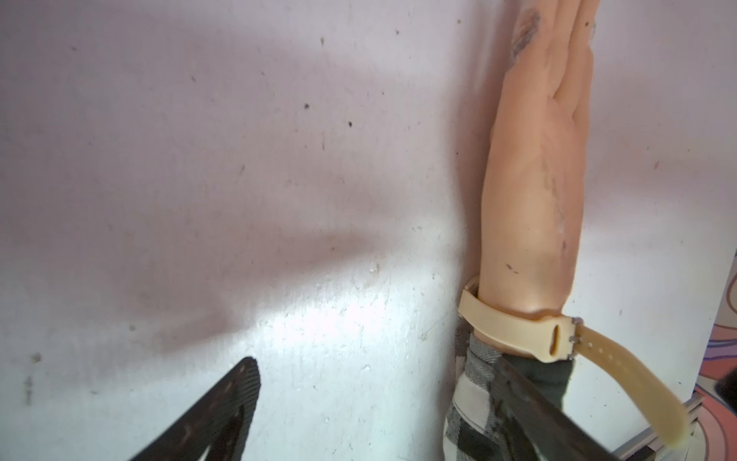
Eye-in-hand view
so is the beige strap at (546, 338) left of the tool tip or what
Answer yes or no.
No
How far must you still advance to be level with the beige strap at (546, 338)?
2.8 cm forward.
